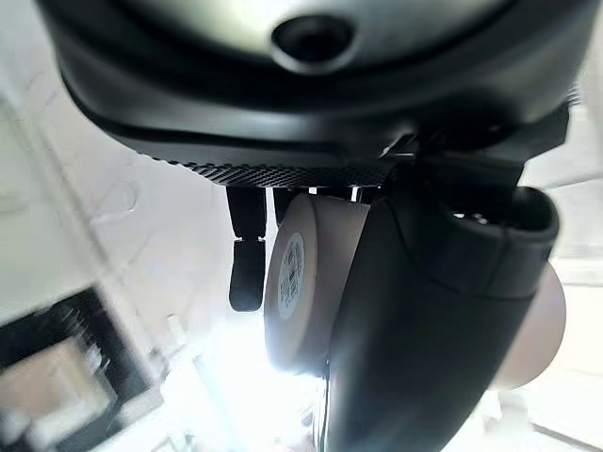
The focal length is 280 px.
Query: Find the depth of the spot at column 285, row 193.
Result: 12.9 cm
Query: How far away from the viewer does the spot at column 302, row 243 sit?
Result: 10.1 cm
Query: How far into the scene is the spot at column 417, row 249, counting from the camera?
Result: 5.5 cm
